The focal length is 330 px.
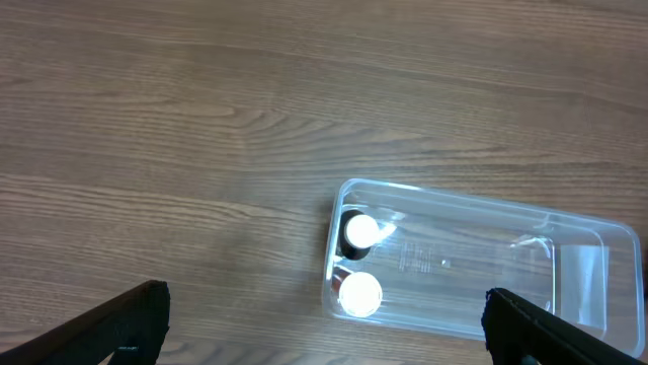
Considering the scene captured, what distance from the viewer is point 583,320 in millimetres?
366

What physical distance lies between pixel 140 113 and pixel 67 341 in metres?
0.42

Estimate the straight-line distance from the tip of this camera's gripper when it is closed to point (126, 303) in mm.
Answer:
50

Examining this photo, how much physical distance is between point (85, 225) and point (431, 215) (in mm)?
417

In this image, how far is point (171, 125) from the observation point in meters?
0.41

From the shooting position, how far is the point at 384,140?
439 millimetres

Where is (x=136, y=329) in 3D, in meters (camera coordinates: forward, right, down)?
(0.079, -0.046, 0.036)

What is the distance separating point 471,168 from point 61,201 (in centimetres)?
51.3

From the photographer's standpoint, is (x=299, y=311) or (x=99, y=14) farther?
(x=99, y=14)

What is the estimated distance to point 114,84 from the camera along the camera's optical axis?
0.42m

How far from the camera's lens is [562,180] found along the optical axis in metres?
0.45

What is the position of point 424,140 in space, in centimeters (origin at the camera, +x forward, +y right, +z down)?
(44.5, 13.6, -5.8)

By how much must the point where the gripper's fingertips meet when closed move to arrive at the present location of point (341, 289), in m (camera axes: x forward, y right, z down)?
(0.164, 0.015, 0.050)

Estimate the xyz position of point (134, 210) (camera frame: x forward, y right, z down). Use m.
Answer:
(0.388, -0.226, 0.032)

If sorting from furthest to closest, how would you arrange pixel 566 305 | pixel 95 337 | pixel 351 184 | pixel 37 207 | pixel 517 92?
1. pixel 517 92
2. pixel 566 305
3. pixel 37 207
4. pixel 351 184
5. pixel 95 337

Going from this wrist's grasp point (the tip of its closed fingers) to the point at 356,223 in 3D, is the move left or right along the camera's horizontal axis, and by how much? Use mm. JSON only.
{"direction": "right", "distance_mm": 30}

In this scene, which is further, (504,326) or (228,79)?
(228,79)

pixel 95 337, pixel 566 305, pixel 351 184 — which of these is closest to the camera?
pixel 95 337

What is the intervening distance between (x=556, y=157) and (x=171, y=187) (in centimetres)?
51.8

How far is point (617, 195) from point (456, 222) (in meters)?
0.25

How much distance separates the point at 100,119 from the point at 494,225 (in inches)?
20.41

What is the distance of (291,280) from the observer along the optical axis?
0.39 metres

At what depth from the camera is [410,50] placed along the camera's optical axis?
1.547 ft

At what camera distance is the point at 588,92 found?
0.49 metres

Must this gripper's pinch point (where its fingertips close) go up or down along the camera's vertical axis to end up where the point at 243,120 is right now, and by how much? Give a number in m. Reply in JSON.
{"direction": "up", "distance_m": 0.115}

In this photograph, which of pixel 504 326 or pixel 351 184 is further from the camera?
pixel 351 184

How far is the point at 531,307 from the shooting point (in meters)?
0.08
